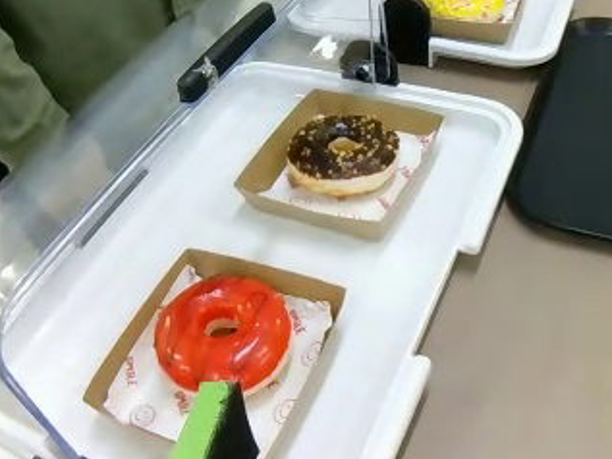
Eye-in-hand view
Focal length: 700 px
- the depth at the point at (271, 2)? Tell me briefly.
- It's 46.2 centimetres away.
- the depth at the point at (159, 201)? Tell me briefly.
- It's 60.6 centimetres away.
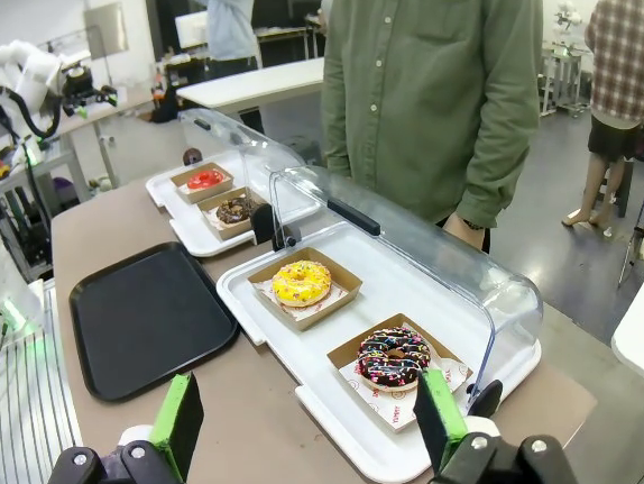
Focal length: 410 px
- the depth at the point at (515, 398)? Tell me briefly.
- It's 44.5 centimetres away.
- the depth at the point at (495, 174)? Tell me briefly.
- It's 60.7 centimetres away.
